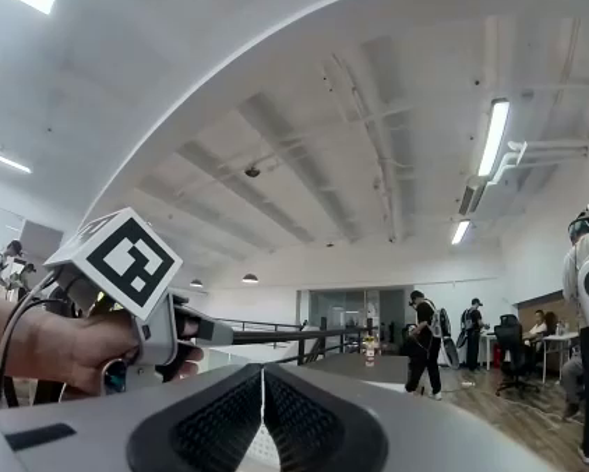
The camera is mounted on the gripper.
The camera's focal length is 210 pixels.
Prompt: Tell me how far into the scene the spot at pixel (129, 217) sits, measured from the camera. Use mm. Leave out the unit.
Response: 134

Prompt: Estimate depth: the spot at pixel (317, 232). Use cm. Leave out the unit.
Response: 637.9

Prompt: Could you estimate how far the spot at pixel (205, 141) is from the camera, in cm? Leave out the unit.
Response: 317.7

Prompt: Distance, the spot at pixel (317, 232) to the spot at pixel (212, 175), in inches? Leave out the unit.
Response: 141.5

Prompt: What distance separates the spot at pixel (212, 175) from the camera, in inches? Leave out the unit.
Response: 146.6

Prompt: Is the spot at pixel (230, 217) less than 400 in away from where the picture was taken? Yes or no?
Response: yes

